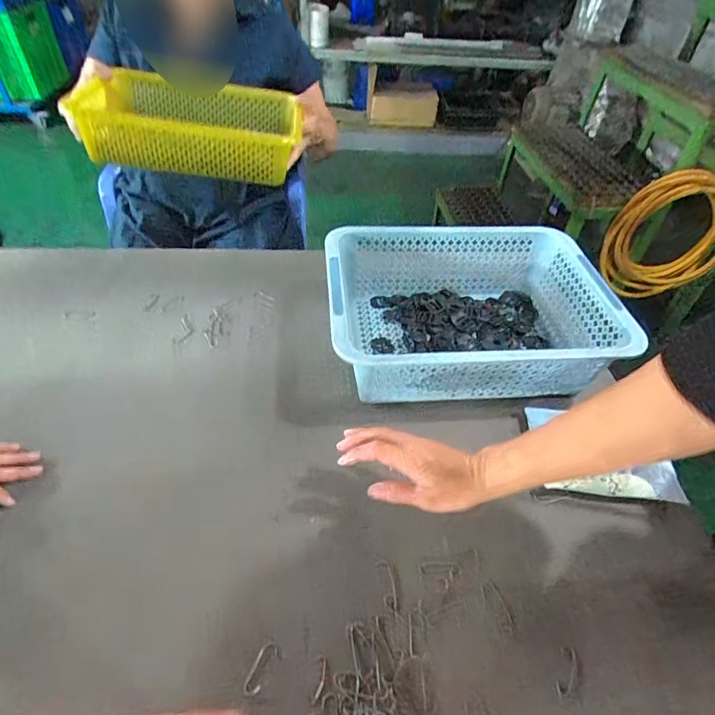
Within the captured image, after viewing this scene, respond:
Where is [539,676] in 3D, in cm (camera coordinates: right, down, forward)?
(16.4, 28.9, 40.9)

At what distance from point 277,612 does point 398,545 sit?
5.39 inches

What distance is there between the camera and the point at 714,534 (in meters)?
0.49

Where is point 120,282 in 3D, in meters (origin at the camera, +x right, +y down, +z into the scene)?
(-0.393, -0.125, 0.749)

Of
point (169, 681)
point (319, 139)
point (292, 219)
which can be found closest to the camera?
point (169, 681)

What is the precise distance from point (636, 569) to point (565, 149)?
7.748ft

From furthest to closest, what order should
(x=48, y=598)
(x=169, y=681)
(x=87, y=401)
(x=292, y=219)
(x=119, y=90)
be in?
1. (x=292, y=219)
2. (x=119, y=90)
3. (x=87, y=401)
4. (x=48, y=598)
5. (x=169, y=681)

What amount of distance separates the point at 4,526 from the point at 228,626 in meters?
0.27

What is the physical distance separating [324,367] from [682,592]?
0.49 m

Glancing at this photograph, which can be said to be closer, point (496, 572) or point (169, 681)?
point (169, 681)

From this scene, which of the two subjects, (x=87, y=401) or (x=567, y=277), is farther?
(x=567, y=277)

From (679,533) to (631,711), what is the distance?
19.5 centimetres

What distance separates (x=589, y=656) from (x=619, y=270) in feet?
4.92

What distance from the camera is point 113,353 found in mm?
684

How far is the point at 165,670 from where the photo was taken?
0.40 m

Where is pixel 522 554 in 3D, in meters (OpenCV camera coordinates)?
(0.177, 0.211, 0.485)

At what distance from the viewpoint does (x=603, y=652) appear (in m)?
0.43

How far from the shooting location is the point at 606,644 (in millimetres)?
434

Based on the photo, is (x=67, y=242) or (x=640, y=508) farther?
(x=67, y=242)

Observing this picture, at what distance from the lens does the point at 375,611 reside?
1.435ft

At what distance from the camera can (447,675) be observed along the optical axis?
15.89 inches

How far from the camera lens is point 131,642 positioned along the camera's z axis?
42.0 centimetres

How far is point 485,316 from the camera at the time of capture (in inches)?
29.39
